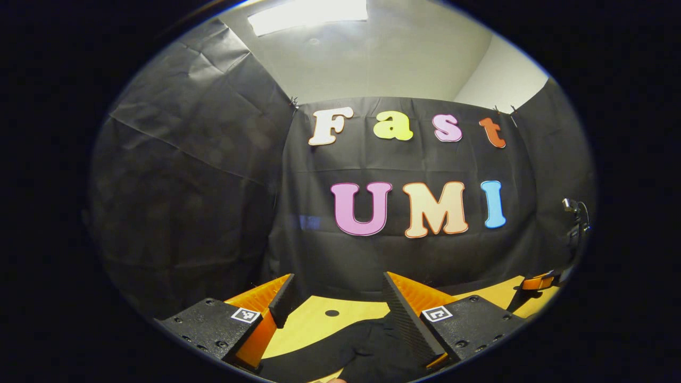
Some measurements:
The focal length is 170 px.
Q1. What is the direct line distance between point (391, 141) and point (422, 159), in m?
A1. 0.204 metres

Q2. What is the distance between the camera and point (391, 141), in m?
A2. 0.850 metres

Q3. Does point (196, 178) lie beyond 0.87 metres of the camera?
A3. no

